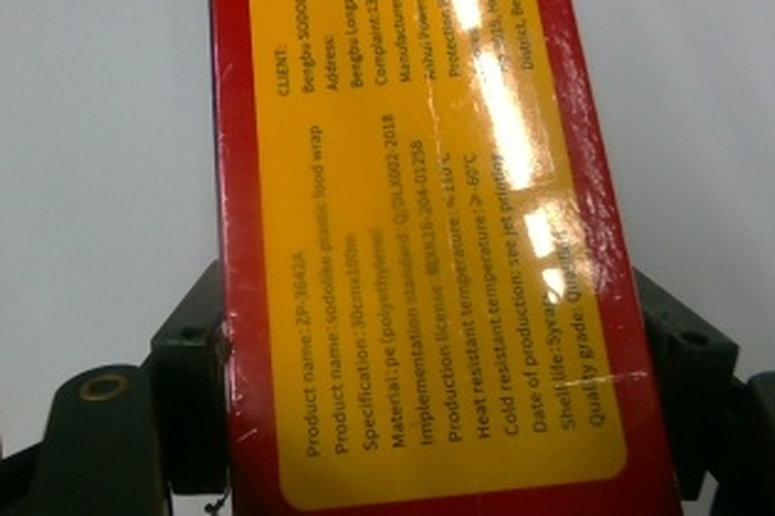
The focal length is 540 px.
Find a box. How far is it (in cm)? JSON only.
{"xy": [447, 430], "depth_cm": 6.6}
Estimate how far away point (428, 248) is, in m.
0.068
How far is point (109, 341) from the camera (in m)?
0.131
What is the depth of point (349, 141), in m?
0.072
